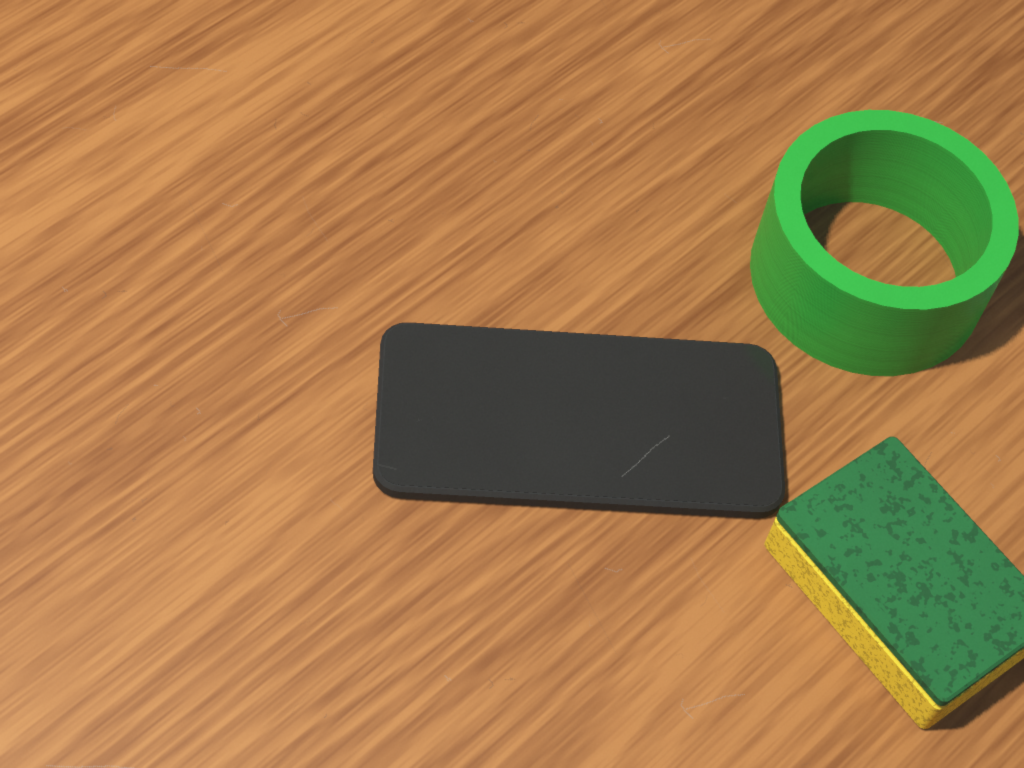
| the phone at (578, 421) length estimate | 15.5 cm |
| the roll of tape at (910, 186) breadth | 9.3 cm |
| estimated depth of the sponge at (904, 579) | 68.7 cm |
